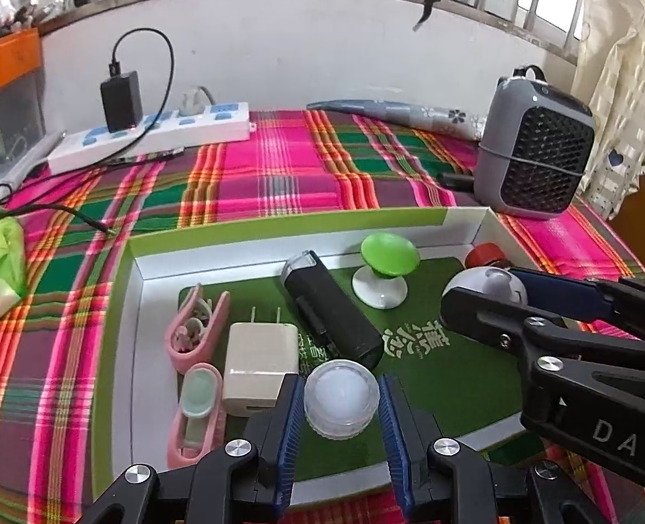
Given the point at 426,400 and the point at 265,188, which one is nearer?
the point at 426,400

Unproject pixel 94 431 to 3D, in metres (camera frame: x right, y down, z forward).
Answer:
(-0.085, 0.059, 0.090)

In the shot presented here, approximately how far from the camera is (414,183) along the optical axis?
0.29 metres

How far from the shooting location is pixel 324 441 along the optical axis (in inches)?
5.15

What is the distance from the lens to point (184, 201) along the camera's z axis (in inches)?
9.87

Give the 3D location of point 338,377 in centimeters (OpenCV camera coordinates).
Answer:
(0.6, 4.1, 11.4)

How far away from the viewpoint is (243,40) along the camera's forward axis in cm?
46.1

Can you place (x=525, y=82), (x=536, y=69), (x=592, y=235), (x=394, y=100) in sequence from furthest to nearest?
(x=394, y=100), (x=592, y=235), (x=536, y=69), (x=525, y=82)

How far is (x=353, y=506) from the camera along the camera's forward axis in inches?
4.36

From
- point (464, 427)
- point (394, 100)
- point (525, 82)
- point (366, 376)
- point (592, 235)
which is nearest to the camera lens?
point (366, 376)

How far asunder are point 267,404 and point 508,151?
258 millimetres

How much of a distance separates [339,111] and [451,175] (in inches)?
8.30

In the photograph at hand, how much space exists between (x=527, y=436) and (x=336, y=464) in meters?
0.10

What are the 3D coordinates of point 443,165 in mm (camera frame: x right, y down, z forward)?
(132, -110, 346)

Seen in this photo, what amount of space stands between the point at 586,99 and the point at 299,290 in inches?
26.74

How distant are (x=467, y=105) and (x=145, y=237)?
2.190ft

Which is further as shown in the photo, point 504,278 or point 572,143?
point 572,143

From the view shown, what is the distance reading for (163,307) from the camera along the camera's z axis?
0.18m

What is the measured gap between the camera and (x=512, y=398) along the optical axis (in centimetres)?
14.9

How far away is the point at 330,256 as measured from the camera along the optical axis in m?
0.21

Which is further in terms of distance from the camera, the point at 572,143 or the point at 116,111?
the point at 116,111

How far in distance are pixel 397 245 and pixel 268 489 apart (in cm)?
14.5

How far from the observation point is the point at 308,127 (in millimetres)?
395
